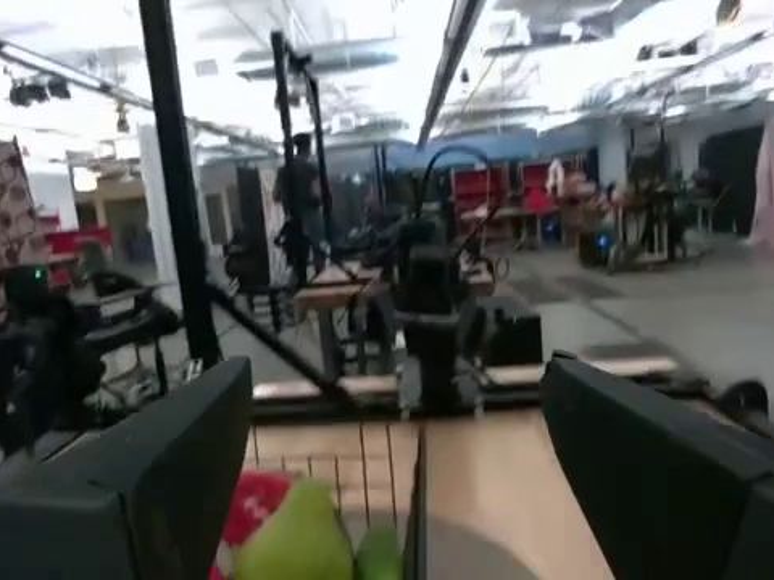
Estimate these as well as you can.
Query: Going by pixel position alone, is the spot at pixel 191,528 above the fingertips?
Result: no
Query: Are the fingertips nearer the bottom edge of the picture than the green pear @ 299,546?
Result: no
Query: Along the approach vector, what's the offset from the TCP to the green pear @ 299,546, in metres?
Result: roughly 0.174 metres
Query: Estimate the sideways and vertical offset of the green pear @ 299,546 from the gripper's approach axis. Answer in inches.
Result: left: 2.1 inches, then down: 9.3 inches
